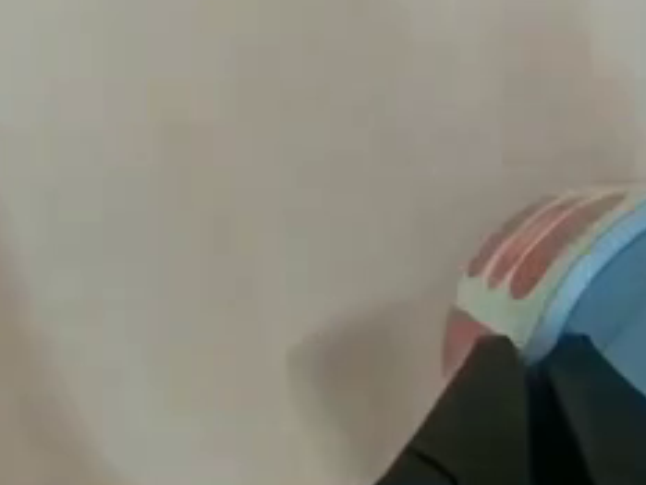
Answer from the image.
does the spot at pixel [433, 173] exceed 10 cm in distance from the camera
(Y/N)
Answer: Y.
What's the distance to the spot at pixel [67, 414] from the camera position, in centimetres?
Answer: 21.4 cm.
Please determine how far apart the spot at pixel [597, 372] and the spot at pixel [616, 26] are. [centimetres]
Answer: 11.7 cm.
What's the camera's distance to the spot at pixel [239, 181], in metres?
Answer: 0.198 m.
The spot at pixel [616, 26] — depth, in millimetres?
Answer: 186 mm.
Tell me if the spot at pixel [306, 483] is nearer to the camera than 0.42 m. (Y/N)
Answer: Y.
